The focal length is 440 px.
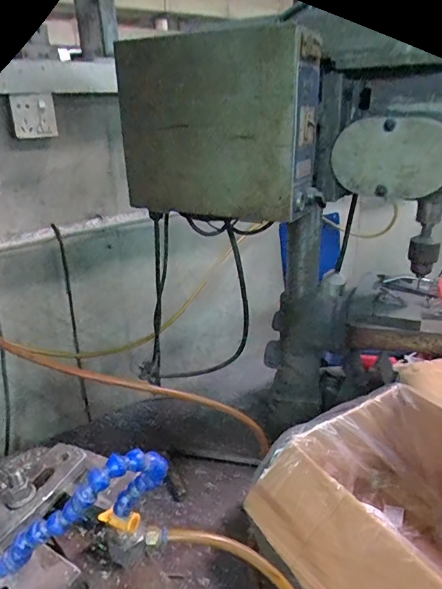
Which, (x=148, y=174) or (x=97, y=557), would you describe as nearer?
(x=97, y=557)

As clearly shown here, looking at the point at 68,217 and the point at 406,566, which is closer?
the point at 406,566

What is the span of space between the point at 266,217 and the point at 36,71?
1.916 feet

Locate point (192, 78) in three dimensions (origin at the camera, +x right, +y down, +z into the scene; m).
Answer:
(-0.042, -0.319, 0.655)

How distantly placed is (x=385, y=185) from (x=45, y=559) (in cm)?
66.9

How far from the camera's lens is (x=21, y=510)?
1.319 feet

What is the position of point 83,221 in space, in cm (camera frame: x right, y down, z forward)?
(-32.6, -17.3, 105.0)

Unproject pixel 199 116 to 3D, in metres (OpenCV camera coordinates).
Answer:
(-0.032, -0.270, 0.672)

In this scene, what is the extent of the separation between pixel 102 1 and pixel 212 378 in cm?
100.4

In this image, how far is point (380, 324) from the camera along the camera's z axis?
799 mm

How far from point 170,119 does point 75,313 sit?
0.634 meters

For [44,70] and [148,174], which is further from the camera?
[44,70]

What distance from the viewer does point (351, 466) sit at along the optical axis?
2.459ft

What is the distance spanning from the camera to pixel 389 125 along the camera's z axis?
0.667 meters

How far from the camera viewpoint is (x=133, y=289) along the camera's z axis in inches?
47.98

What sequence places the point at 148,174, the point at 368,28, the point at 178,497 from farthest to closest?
the point at 178,497 → the point at 148,174 → the point at 368,28

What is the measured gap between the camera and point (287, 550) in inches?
22.98

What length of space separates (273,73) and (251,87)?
1.44 inches

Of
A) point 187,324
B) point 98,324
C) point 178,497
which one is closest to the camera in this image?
point 178,497

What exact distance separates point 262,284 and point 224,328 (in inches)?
7.45

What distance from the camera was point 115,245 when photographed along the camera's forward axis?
1.145 meters

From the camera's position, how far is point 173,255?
1249 mm

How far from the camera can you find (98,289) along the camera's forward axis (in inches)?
46.06
